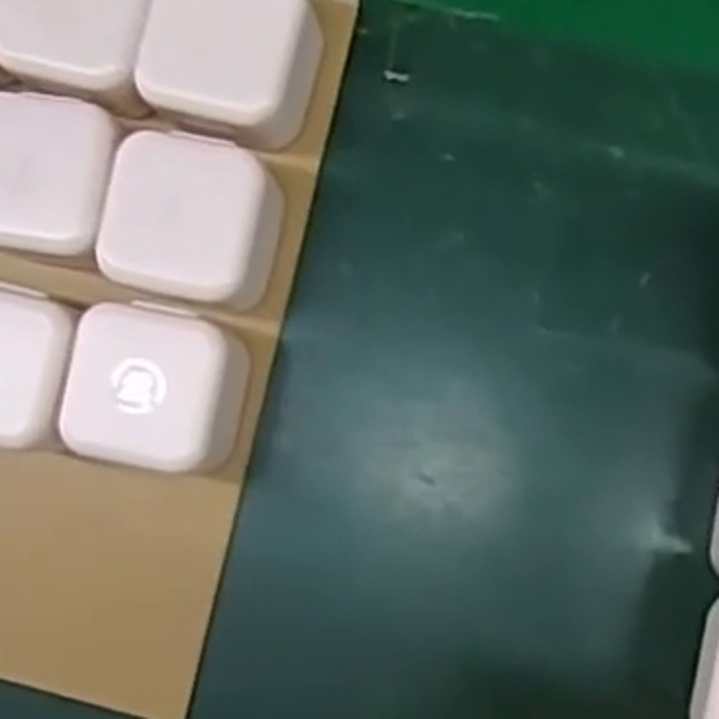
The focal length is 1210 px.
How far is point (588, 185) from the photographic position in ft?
1.445

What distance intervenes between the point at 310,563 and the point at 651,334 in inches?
5.98

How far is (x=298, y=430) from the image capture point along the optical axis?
1.473 feet

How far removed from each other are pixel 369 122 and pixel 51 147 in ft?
0.378

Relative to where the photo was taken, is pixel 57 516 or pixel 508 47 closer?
pixel 508 47

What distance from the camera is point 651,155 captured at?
0.440 m

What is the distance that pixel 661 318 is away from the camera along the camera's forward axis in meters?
0.440

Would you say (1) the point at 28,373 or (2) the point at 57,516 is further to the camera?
(2) the point at 57,516

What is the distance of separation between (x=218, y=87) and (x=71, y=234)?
71mm

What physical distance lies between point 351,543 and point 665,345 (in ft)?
0.448

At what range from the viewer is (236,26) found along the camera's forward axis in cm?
41.3

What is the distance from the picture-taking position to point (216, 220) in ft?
1.360

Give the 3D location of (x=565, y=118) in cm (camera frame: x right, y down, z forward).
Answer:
(7.5, -8.7, 44.4)

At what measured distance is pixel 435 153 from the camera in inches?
17.64

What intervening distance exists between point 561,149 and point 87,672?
405 mm

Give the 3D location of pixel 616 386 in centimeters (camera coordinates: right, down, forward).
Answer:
(9.4, 1.0, 44.2)

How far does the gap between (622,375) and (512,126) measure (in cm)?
9.9

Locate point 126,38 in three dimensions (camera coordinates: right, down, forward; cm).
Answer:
(-8.1, -11.1, 42.5)

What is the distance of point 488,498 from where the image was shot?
44.7cm

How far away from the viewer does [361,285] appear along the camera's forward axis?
1.448 feet
